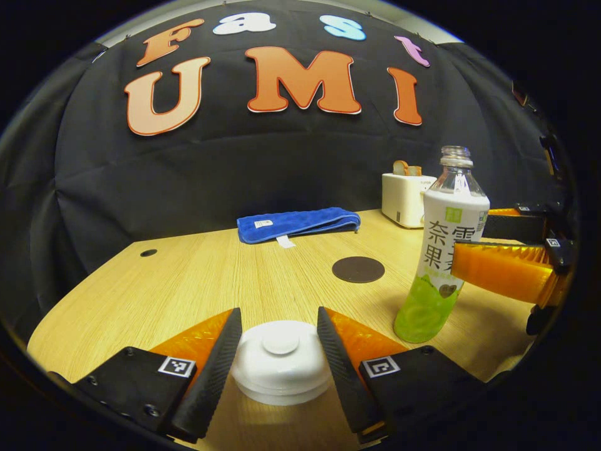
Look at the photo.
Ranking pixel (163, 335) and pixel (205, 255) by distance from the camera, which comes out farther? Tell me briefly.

Of pixel (163, 335) and pixel (205, 255), the one sitting further away is pixel (205, 255).

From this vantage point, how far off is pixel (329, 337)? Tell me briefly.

Pixel (329, 337) lies at roughly 10.4 cm from the camera.

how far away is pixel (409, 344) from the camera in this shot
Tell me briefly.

The z-distance from the camera to pixel (409, 344) is 16.4 cm.

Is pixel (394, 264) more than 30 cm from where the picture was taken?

yes

